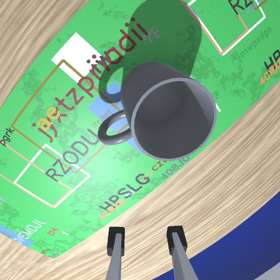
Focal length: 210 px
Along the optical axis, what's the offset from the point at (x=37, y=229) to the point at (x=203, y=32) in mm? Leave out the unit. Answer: -120
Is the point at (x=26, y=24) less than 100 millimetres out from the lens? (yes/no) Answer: No.
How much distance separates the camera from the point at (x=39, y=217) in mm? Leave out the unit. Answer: 347
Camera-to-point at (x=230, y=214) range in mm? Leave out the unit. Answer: 454
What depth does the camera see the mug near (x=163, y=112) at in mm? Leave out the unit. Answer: 284
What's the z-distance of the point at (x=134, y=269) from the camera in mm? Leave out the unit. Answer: 508
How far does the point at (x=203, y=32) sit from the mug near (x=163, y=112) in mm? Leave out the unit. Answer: 122
